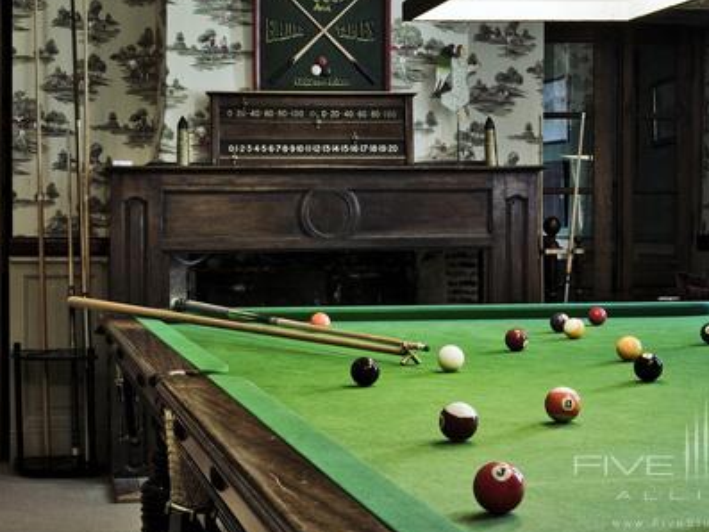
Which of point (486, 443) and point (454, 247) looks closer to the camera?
point (486, 443)

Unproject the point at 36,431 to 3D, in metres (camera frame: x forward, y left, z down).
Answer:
(5.85, 1.52, 0.79)

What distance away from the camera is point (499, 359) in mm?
2785

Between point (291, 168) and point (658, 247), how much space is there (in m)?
2.91

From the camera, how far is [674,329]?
3.44 metres

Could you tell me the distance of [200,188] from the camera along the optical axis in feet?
17.7

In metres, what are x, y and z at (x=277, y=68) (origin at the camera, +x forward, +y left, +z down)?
(5.69, 0.36, -0.92)

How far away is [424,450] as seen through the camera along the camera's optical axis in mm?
1706

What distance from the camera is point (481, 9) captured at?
3.45 metres

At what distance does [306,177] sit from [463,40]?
109 cm

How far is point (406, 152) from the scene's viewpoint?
5799 mm

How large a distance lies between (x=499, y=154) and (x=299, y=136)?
115cm

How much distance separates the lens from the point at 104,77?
5.90 meters

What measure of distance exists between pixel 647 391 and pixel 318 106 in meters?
3.62

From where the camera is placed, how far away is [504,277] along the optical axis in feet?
18.6

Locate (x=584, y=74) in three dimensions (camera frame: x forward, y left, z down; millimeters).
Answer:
(7136, -1331, -1110)

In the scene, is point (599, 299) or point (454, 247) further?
point (599, 299)

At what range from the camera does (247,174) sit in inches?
213

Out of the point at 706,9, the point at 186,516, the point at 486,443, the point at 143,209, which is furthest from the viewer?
the point at 706,9

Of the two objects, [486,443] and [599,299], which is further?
[599,299]

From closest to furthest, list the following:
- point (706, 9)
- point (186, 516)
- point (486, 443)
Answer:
1. point (486, 443)
2. point (186, 516)
3. point (706, 9)

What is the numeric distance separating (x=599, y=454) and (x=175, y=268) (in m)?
4.20

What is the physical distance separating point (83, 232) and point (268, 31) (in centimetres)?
127
